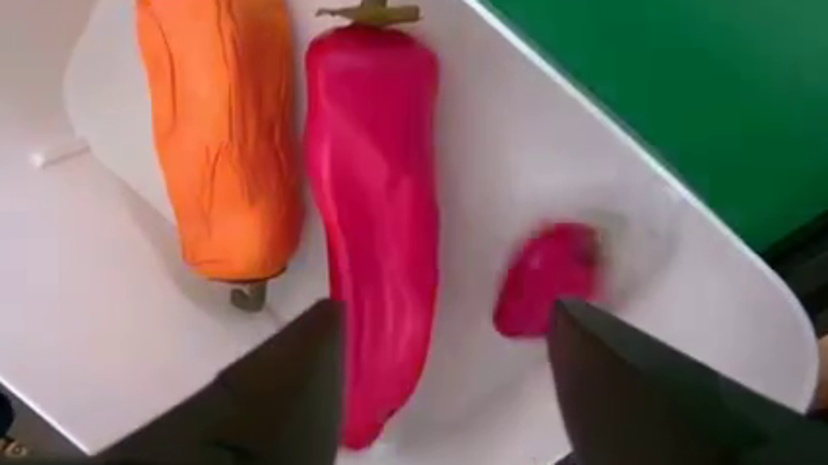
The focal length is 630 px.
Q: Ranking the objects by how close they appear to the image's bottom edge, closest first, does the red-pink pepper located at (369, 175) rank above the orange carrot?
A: Yes.
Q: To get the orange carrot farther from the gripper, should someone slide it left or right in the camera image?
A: Left.
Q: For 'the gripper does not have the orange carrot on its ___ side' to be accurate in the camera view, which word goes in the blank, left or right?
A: Right.
